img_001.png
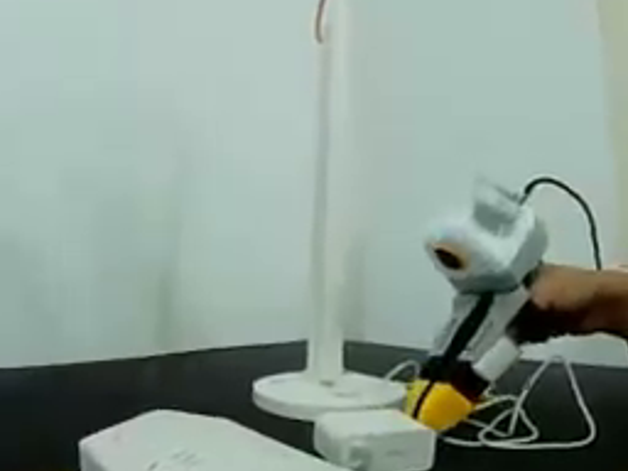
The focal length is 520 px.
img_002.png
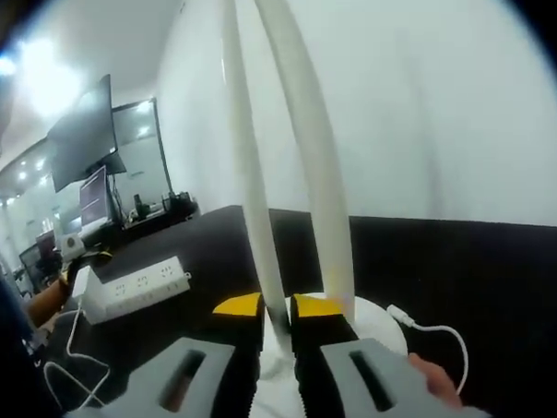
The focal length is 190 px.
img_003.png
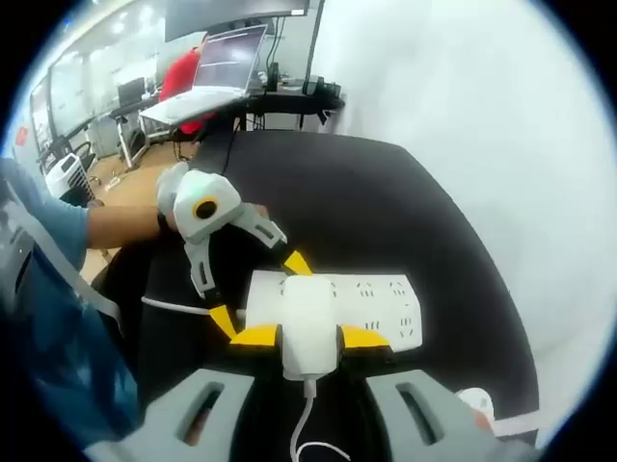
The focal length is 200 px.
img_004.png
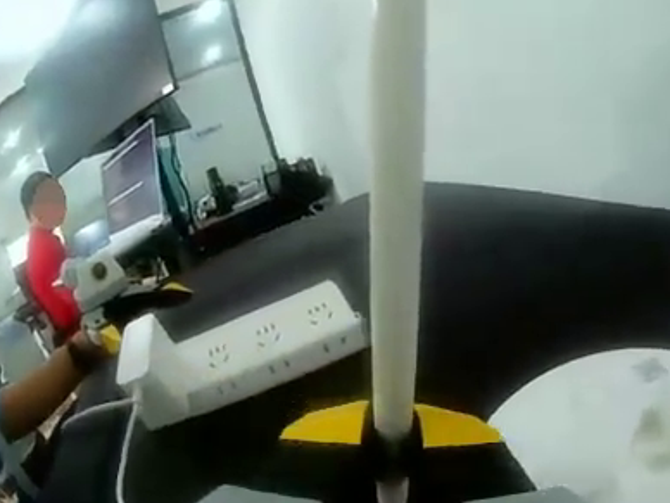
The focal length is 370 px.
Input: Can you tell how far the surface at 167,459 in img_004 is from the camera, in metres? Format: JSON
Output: {"result_m": 0.213}
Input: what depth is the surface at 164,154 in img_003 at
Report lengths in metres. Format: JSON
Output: {"result_m": 1.800}
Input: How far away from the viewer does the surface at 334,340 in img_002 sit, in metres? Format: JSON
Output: {"result_m": 0.063}
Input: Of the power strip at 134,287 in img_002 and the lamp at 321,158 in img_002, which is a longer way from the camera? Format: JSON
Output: {"result": "power strip"}
